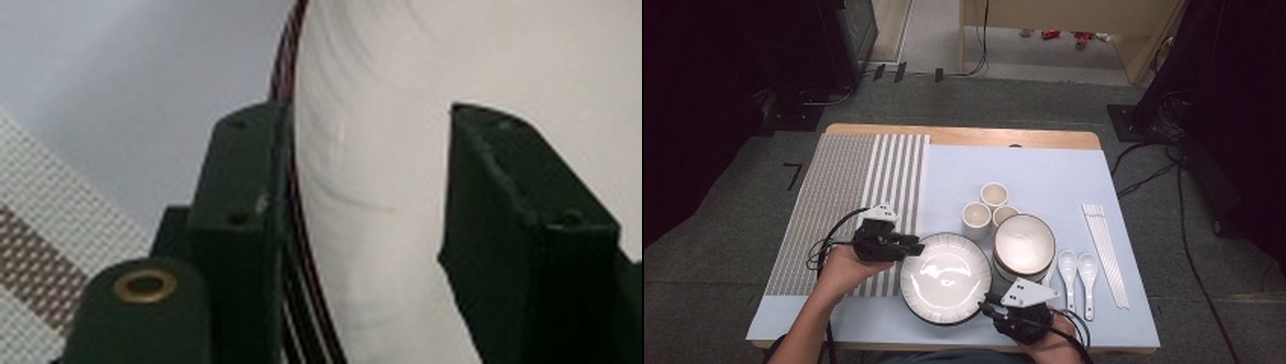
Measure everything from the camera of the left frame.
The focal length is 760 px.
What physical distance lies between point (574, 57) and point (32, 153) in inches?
5.01

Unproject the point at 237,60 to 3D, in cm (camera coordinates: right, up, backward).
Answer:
(-2.0, 2.9, -17.6)

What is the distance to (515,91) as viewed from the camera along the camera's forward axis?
17.6 centimetres

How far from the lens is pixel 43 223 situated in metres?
0.147

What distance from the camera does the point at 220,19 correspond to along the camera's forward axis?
179mm

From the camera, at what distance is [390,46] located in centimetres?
16.0

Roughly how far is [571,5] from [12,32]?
131mm

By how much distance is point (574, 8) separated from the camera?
0.605 feet

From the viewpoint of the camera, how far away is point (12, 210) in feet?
0.479

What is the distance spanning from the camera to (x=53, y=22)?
164mm

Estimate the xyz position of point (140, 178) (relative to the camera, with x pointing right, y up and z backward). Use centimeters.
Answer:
(-3.8, 0.1, -15.7)

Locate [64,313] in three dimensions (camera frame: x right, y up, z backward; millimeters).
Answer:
(-48, -25, -142)

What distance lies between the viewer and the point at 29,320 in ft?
0.458

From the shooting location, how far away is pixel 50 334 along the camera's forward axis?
14.0cm
